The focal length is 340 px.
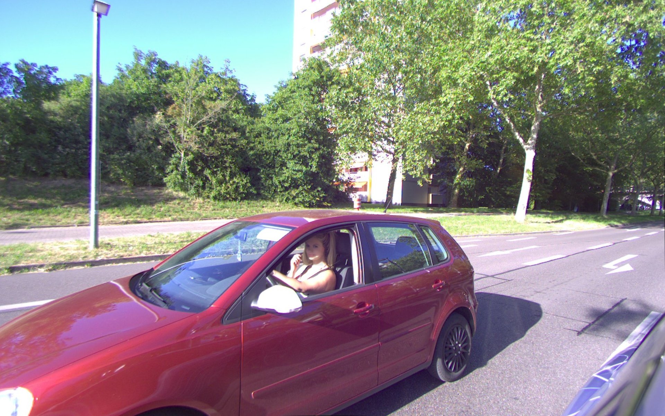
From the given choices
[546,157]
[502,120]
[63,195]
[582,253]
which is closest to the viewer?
[582,253]

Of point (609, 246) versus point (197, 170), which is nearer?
point (609, 246)

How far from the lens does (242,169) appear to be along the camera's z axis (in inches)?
877

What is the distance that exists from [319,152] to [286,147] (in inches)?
87.9

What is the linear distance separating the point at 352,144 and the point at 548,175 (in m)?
31.7

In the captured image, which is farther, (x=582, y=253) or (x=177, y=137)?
(x=177, y=137)

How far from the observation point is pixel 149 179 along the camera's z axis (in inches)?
755

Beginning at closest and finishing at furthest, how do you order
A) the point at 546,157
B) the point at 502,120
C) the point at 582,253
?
the point at 582,253
the point at 502,120
the point at 546,157

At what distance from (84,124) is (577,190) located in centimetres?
5744

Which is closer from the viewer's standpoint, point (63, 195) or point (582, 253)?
point (582, 253)

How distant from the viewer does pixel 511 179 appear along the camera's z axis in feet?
131

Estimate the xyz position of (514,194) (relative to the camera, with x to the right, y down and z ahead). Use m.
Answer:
(22.08, -1.11, 40.67)

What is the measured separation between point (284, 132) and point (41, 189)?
1334 cm

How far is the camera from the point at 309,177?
2257 centimetres

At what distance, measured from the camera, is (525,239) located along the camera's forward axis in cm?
1531

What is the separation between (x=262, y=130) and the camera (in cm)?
2297

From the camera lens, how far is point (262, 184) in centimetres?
2219

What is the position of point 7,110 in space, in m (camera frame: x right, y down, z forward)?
(-14.90, -4.17, 15.98)

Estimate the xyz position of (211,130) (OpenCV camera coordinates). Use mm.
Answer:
(-6385, -3862, 18783)

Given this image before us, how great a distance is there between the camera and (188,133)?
770 inches

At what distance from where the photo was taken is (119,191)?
697 inches

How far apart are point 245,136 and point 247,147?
0.89 m

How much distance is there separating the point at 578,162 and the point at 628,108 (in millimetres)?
27826
